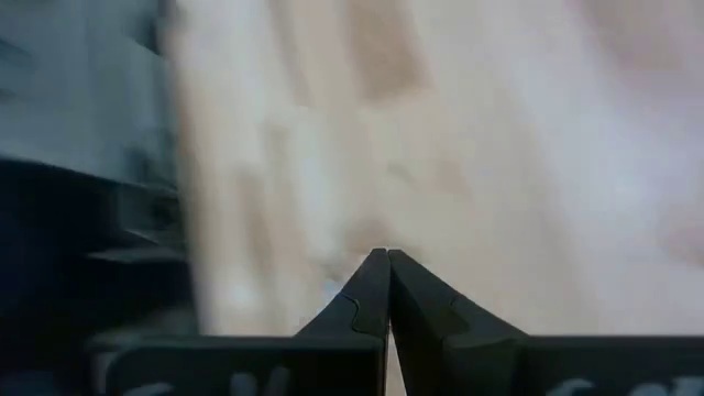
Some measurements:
Going by depth from the camera, is the point at (164, 211) the nearer one relative to the point at (525, 86)? Answer yes or no.
=> No.
Give me the range from the camera to the point at (649, 296). Use mm. Just the number.
=> 166
Estimate the distance from the camera to the point at (293, 191). Use mm. Just the number.
=> 278
The point at (620, 39) and the point at (240, 308): which of them is farther from the lens?
=> point at (240, 308)
What depth would a depth sensor at the camera report for the point at (619, 37)? Use mm. Just the number.
=> 182
